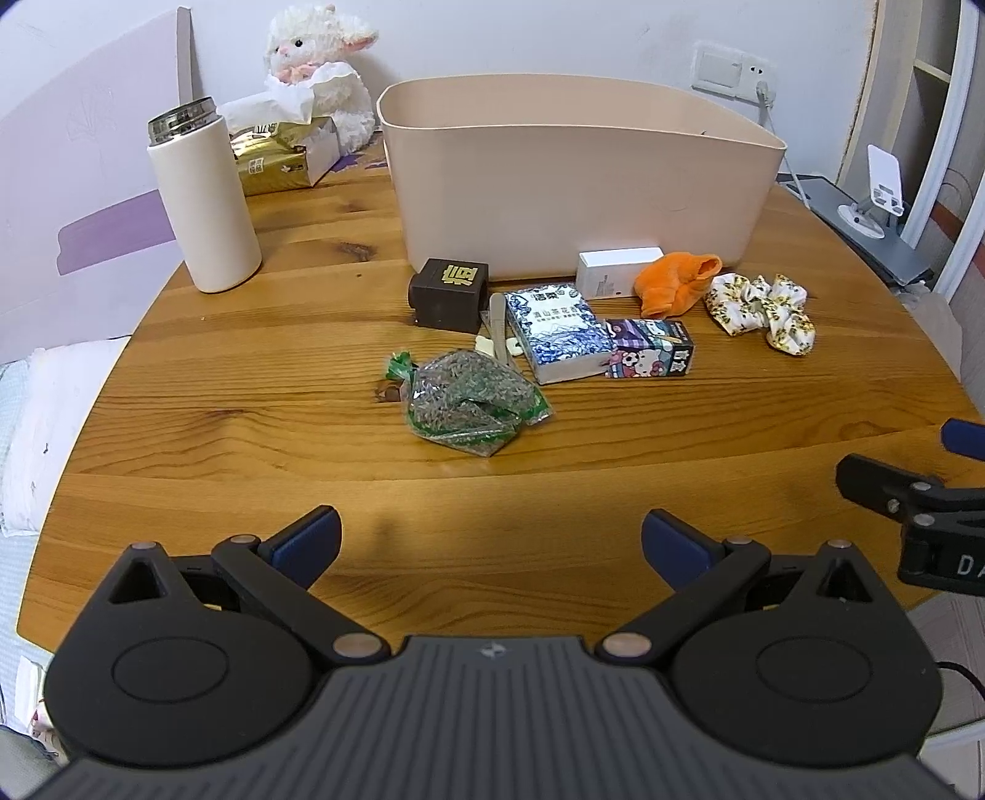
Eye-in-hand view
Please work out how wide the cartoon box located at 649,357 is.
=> ~3.3 cm
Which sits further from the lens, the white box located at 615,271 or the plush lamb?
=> the plush lamb
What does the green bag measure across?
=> ~4.6 cm
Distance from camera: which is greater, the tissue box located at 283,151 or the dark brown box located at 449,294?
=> the tissue box
